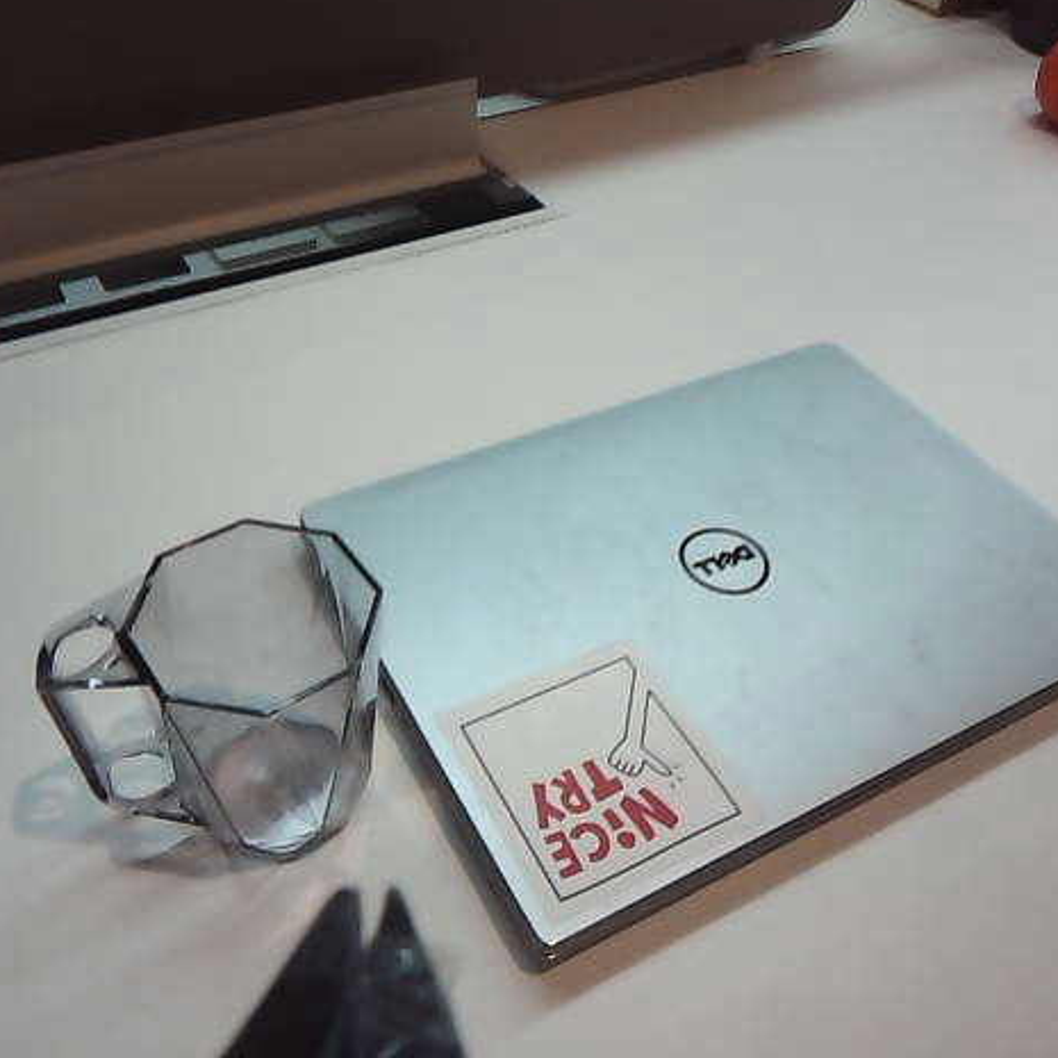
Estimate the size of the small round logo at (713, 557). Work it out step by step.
Physical span ~ 3.9 cm
Edge pixels: (682, 547), (768, 575)
Apparent span = sqrt((768 - 682)**2 + (575 - 547)**2) = 90 px
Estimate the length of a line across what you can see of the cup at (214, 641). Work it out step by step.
Physical span ~ 10.9 cm
Edge pixels: (185, 822), (234, 524)
Apparent span = sqrt((234 - 185)**2 + (822 - 524)**2) = 302 px
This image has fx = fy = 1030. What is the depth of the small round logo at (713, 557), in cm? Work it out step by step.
Depth = focal length * physical span / apparent span = 1030 * 3.9 / 90 = 44.6 cm
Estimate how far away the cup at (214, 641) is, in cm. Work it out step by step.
Depth = focal length * physical span / apparent span = 1030 * 10.9 / 302 = 37.2 cm
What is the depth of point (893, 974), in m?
0.35
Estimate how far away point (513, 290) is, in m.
0.65
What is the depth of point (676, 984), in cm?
34.9
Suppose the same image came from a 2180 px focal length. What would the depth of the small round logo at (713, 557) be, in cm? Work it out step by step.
Depth = focal length * physical span / apparent span = 2180 * 3.9 / 90 = 94.5 cm
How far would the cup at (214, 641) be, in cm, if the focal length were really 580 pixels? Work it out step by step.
Depth = focal length * physical span / apparent span = 580 * 10.9 / 302 = 20.9 cm
